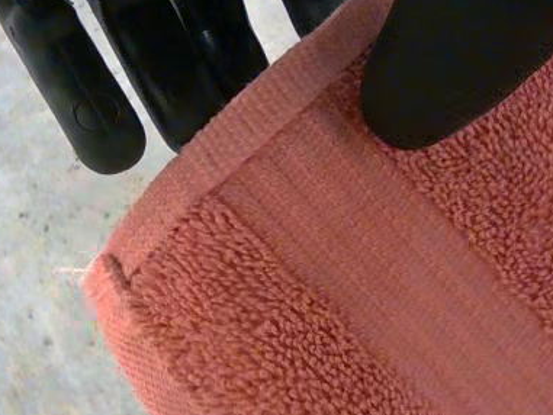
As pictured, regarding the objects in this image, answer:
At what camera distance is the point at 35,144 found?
0.65 metres

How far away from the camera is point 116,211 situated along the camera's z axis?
599mm

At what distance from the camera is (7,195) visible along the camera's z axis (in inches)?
24.87

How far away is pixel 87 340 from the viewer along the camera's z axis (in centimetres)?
54.9

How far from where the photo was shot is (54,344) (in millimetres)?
555

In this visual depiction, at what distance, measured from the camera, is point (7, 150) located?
656 mm

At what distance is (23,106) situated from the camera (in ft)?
2.22

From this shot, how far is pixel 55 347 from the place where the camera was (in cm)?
55.3

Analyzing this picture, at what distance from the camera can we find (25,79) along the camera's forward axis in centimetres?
69.6
